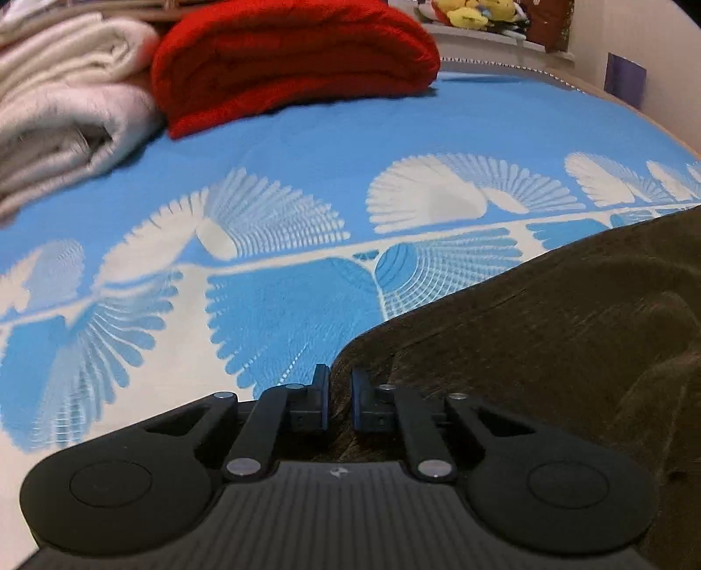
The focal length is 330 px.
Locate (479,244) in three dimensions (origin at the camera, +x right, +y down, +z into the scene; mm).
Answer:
(121, -44, 270)

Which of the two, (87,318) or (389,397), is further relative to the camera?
(87,318)

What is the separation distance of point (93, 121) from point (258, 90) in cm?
31.6

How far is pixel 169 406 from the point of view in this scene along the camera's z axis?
0.604 ft

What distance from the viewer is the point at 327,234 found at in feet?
0.939

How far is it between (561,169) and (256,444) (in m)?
0.496

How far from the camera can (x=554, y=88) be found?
0.717 m

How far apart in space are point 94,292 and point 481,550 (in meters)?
0.356

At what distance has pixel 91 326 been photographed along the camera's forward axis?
0.755 ft

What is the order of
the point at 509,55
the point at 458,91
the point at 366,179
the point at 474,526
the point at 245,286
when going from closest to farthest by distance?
1. the point at 474,526
2. the point at 245,286
3. the point at 366,179
4. the point at 458,91
5. the point at 509,55

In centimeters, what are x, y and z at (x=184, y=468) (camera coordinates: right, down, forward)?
(-3.3, 3.6, 5.5)

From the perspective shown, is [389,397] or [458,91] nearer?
[389,397]

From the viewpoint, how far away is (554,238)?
271 millimetres

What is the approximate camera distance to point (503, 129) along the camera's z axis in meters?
0.456

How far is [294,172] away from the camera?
369 millimetres

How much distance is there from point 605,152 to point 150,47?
34.98 inches

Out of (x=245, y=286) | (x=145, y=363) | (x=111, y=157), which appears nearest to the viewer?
(x=145, y=363)

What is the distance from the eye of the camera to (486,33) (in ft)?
2.808

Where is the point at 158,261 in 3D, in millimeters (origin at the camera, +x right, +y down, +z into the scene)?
(-178, -31, 279)

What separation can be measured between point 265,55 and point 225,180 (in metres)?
0.281

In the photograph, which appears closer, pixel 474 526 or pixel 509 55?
pixel 474 526

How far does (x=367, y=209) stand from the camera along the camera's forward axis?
31.0 centimetres

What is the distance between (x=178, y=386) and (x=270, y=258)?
12.9cm
